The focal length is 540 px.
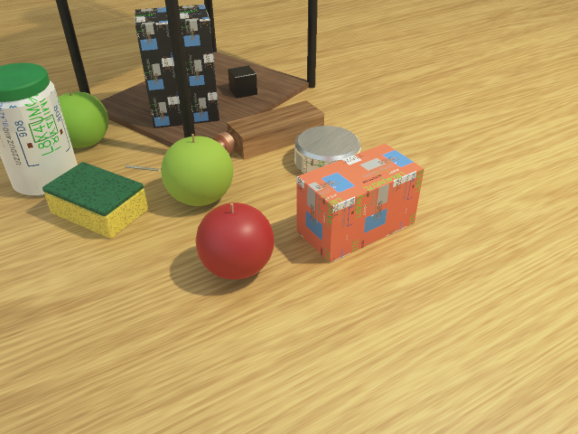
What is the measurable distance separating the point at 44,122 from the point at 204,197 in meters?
0.20

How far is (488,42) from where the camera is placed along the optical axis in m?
1.05

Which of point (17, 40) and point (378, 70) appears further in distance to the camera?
point (17, 40)

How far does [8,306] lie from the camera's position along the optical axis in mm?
518

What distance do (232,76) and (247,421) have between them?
1.837ft

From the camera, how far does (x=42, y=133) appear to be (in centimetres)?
61.2

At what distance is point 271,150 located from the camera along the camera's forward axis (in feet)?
2.42

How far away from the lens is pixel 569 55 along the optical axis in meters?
1.00

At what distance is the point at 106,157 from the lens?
728 millimetres

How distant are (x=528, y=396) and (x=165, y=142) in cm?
54.1

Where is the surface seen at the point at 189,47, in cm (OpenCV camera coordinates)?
(-13.2, -22.4, 71.3)

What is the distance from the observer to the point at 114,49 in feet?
3.39

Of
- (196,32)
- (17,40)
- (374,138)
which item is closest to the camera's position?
(196,32)

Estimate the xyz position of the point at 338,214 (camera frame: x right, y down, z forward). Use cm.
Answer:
(4.8, -0.2, 52.8)

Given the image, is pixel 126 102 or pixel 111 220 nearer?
pixel 111 220

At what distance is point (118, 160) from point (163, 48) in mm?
159

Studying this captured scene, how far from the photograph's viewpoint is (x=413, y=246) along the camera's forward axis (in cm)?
58.3
